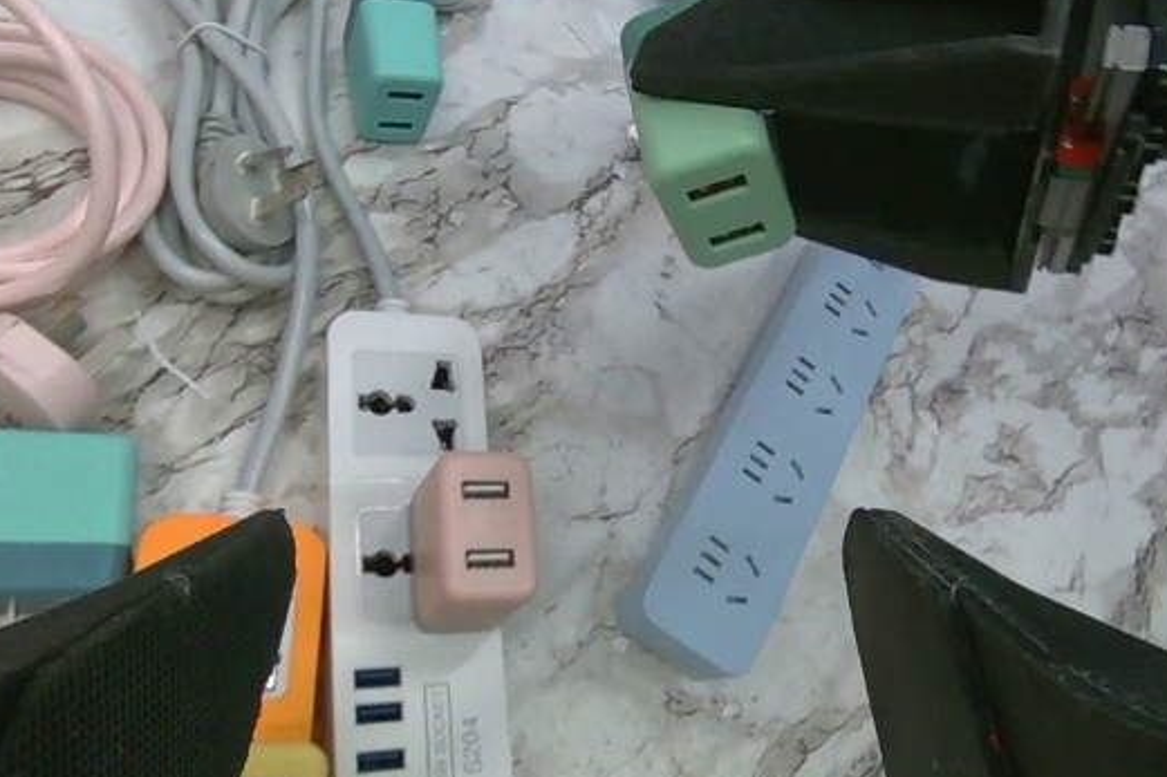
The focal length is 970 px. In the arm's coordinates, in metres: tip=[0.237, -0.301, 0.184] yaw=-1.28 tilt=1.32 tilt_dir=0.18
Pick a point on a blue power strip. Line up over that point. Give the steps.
Blue power strip: pixel (702, 605)
Spot straight below the gripper: (388, 673)
Error right in the picture ≈ 0.100 m
Error up in the picture ≈ 0.027 m
Picture right, in the arm's axes = (cos(yaw), sin(yaw)) = (cos(-1.28), sin(-1.28)) = (0.287, -0.958)
Picture up, in the arm's axes = (-sin(yaw), cos(yaw)) = (0.958, 0.287)
Move = error right × picture right + error up × picture up = 0.100 × (0.287, -0.958) + 0.027 × (0.958, 0.287) = (0.055, -0.088) m
New position = tip + move = (0.237, -0.301) + (0.055, -0.088) = (0.292, -0.389) m
Distance to move = √(0.055² + (-0.088)²) = 0.104 m
Lined up already (within 0.02 m)? 0.104 ≥ 0.02, so no
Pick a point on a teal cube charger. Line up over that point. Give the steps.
Teal cube charger: pixel (50, 500)
Spot straight below the gripper: (388, 673)
Error right in the picture ≈ -0.092 m
Error up in the picture ≈ 0.039 m
Picture right, in the arm's axes = (cos(yaw), sin(yaw)) = (cos(-1.28), sin(-1.28)) = (0.287, -0.958)
Picture up, in the arm's axes = (-sin(yaw), cos(yaw)) = (0.958, 0.287)
Move = error right × picture right + error up × picture up = -0.092 × (0.287, -0.958) + 0.039 × (0.958, 0.287) = (0.011, 0.099) m
New position = tip + move = (0.237, -0.301) + (0.011, 0.099) = (0.248, -0.202) m
Distance to move = √(0.011² + 0.099²) = 0.100 m
Lined up already (within 0.02 m)? 0.100 ≥ 0.02, so no
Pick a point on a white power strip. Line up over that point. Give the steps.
White power strip: pixel (419, 690)
Spot straight below the gripper: (388, 673)
Error right in the picture ≈ 0.009 m
Error up in the picture ≈ -0.005 m
Picture right, in the arm's axes = (cos(yaw), sin(yaw)) = (cos(-1.28), sin(-1.28)) = (0.287, -0.958)
Picture up, in the arm's axes = (-sin(yaw), cos(yaw)) = (0.958, 0.287)
Move = error right × picture right + error up × picture up = 0.009 × (0.287, -0.958) + (-0.005) × (0.958, 0.287) = (-0.002, -0.010) m
New position = tip + move = (0.237, -0.301) + (-0.002, -0.010) = (0.235, -0.311) m
Distance to move = √((-0.002)² + (-0.010)²) = 0.010 m
Lined up already (within 0.02 m)? 0.010 < 0.02, so yes
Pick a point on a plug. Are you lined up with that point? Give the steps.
Plug: pixel (708, 157)
Spot straight below the gripper: (388, 673)
Error right in the picture ≈ 0.031 m
Error up in the picture ≈ 0.082 m
Picture right, in the arm's axes = (cos(yaw), sin(yaw)) = (cos(-1.28), sin(-1.28)) = (0.287, -0.958)
Picture up, in the arm's axes = (-sin(yaw), cos(yaw)) = (0.958, 0.287)
Move = error right × picture right + error up × picture up = 0.031 × (0.287, -0.958) + 0.082 × (0.958, 0.287) = (0.087, -0.006) m
New position = tip + move = (0.237, -0.301) + (0.087, -0.006) = (0.324, -0.307) m
Distance to move = √(0.087² + (-0.006)²) = 0.087 m
Lined up (within 0.02 m)? 0.087 ≥ 0.02, so no
